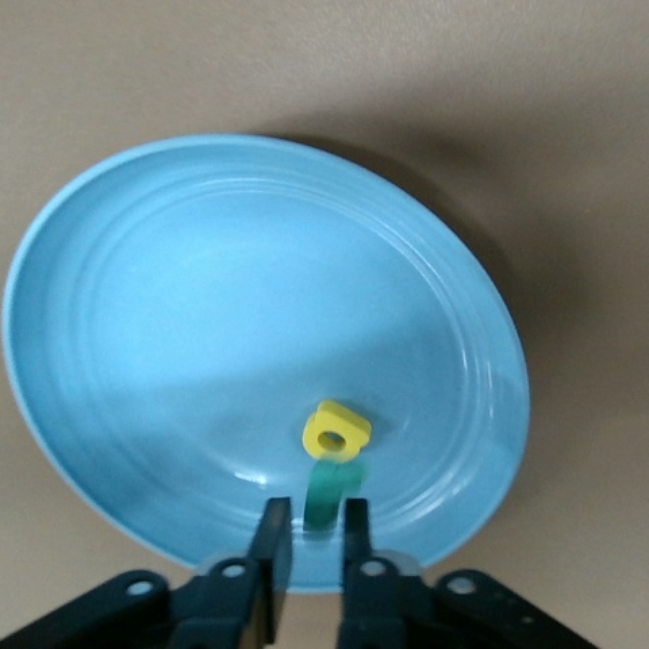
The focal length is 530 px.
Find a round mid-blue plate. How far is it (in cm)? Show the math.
Position in the image: (214, 284)
Edge pixels: (6, 296), (526, 423)
Span in pixels = √((526 − 6)² + (423 − 296)²) = 535 px
Physical span ≈ 18.9 cm
Depth = focal length × physical span ÷ span in pixels = 530 × 18.9 ÷ 535 = 18.7 cm
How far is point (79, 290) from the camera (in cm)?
20.1
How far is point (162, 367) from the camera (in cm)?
21.7
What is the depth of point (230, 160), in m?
0.17
